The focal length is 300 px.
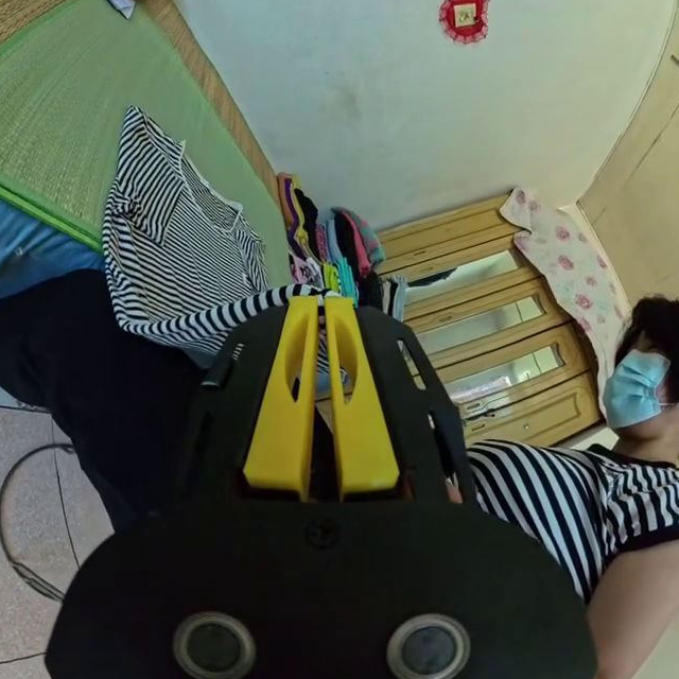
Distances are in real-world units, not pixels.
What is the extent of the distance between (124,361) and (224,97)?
3.673ft

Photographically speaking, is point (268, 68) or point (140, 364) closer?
point (140, 364)

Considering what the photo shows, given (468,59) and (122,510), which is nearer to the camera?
(122,510)

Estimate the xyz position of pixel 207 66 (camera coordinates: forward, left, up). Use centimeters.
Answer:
(70.1, 46.6, 96.7)

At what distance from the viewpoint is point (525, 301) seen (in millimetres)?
1877

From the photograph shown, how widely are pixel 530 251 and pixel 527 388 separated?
96.6 cm

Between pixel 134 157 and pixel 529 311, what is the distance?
2262 millimetres

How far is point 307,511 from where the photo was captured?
54 mm

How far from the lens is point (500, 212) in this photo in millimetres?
1952

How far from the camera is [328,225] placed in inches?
70.20

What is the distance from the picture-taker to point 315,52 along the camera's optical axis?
810 millimetres

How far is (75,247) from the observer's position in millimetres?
246

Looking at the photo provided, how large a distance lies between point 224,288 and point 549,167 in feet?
8.45

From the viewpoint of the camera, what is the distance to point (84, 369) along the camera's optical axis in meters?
0.22

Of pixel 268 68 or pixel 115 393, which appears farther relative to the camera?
pixel 268 68

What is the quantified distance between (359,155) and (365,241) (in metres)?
0.53

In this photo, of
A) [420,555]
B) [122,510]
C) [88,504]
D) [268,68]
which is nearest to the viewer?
[420,555]

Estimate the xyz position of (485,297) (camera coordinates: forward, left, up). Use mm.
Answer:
(1927, -1025, 275)

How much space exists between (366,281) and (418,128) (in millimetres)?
927

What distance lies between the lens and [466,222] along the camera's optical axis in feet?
6.65

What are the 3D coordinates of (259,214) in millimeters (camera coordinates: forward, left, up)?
(970, 285, 442)

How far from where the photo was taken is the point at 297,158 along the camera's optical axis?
1.36 m

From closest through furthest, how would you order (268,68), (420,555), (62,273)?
(420,555)
(62,273)
(268,68)
